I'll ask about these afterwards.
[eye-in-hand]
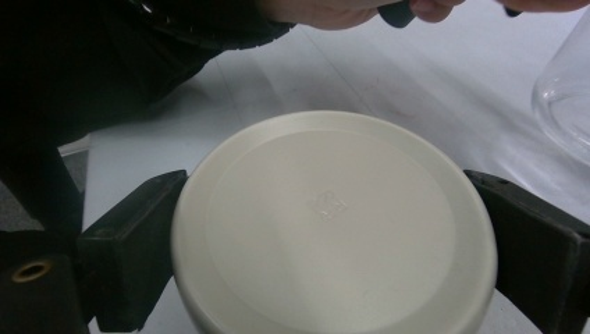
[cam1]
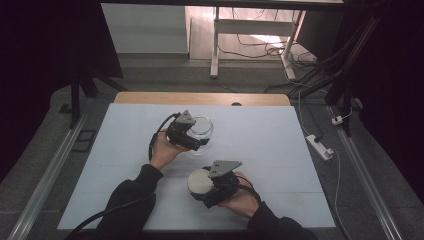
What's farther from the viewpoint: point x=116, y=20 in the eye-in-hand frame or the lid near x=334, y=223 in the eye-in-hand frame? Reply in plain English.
Point x=116, y=20 in the eye-in-hand frame is farther.

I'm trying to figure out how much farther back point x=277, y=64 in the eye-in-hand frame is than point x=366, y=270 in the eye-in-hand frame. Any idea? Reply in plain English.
It's 0.202 meters farther away.

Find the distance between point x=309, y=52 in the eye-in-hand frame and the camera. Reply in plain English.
That's 0.278 meters.

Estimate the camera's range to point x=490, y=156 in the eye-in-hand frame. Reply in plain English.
Around 0.194 meters.

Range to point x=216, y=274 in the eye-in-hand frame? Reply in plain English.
It's about 0.064 meters away.

